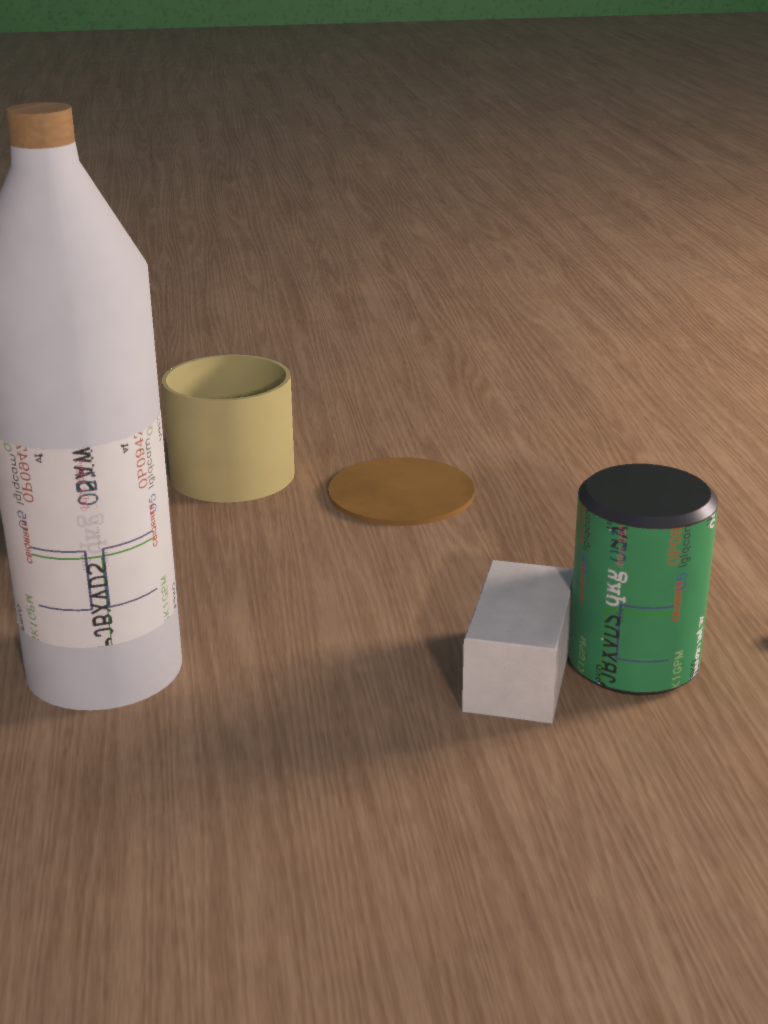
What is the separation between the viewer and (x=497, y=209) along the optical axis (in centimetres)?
170.5

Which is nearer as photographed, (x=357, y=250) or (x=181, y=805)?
(x=181, y=805)

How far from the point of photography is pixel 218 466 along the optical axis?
0.956 meters

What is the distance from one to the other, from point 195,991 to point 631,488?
342 mm

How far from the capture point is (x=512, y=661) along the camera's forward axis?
0.715m

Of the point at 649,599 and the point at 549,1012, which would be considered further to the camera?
the point at 649,599

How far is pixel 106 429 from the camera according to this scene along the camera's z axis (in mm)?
675

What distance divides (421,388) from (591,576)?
0.461m

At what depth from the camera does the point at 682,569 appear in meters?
0.713

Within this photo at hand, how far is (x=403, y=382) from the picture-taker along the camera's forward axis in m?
1.176

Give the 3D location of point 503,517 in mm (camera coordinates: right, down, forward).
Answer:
(83, 4, 944)

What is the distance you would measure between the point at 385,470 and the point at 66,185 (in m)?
0.412

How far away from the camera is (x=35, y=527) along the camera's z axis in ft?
2.280

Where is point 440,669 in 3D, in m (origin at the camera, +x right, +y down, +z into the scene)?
(0.032, 0.089, 0.775)

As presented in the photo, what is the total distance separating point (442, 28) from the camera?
3243mm

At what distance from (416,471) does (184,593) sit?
226mm

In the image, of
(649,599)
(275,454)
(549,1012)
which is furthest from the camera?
(275,454)
